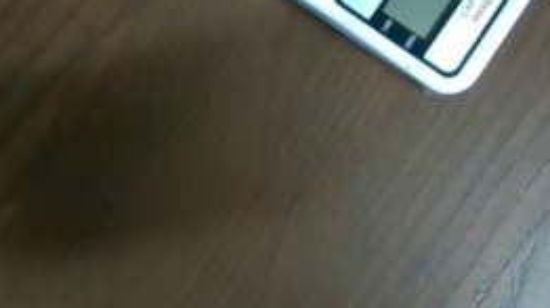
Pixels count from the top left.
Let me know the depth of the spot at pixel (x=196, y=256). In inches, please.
11 in.

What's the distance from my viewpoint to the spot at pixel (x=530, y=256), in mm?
258 mm.

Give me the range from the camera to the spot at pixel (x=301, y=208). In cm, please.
27 cm.

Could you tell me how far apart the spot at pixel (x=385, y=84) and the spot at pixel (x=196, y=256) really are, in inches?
4 in.

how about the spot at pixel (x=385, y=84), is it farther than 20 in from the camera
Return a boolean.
False

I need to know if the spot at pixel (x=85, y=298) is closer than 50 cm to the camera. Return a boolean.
True

